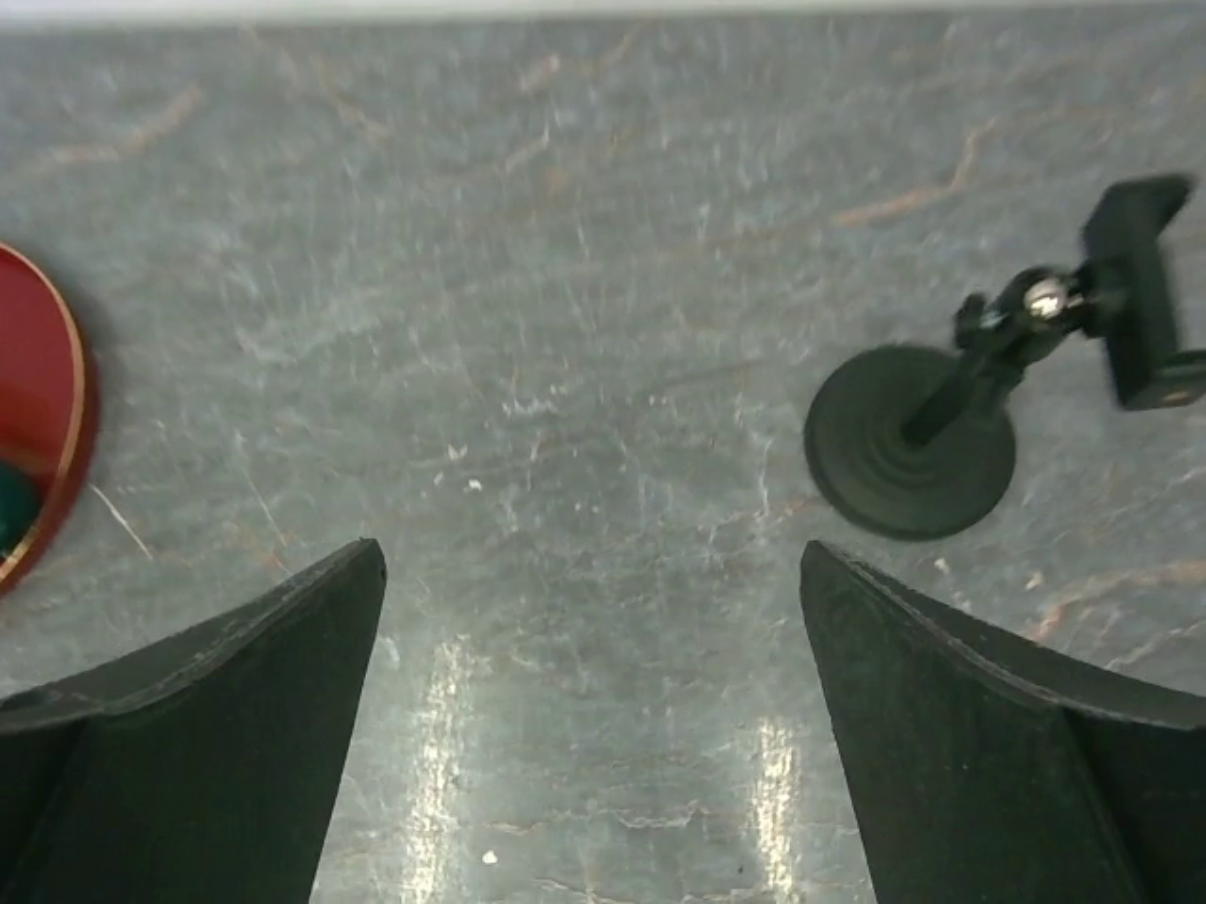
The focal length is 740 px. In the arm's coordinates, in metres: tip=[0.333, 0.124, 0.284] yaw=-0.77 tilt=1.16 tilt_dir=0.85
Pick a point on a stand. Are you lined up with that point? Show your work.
Stand: pixel (911, 447)
Where the gripper would land, going straight down: (661, 632)
Gap right in the image ≈ 0.140 m
Gap up in the image ≈ 0.094 m
Image right, in the arm's axes = (cos(yaw), sin(yaw)) = (cos(-0.77), sin(-0.77)) = (0.718, -0.696)
Image up, in the arm's axes = (-sin(yaw), cos(yaw)) = (0.696, 0.718)
Move = gap right × image right + gap up × image up = 0.140 × (0.718, -0.696) + 0.094 × (0.696, 0.718) = (0.166, -0.030) m
Goal = tip + move = (0.333, 0.124) + (0.166, -0.030) = (0.499, 0.094) m
Length of the move = √(0.166² + (-0.030)²) = 0.169 m
Lined up (within 0.02 m)? 0.169 ≥ 0.02, so no
